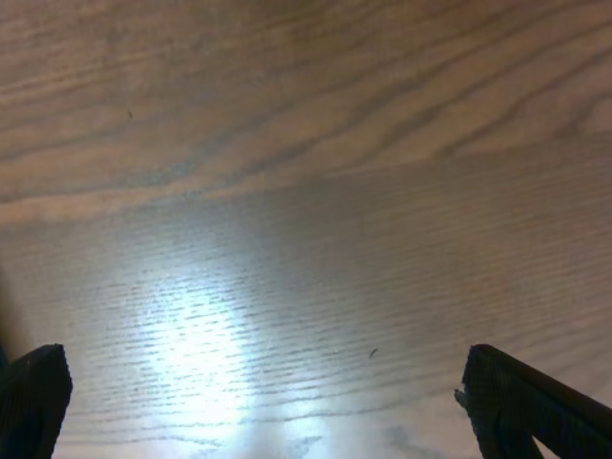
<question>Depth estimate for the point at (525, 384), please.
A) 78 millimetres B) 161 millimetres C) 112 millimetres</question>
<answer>A</answer>
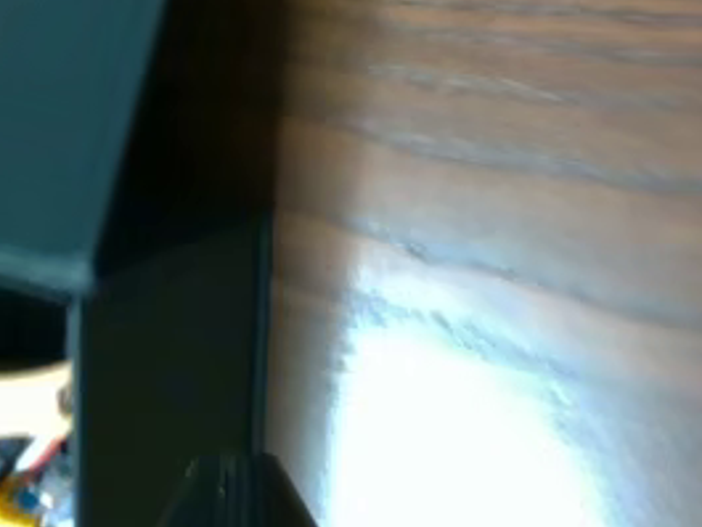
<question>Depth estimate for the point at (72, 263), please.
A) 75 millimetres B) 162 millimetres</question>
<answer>B</answer>
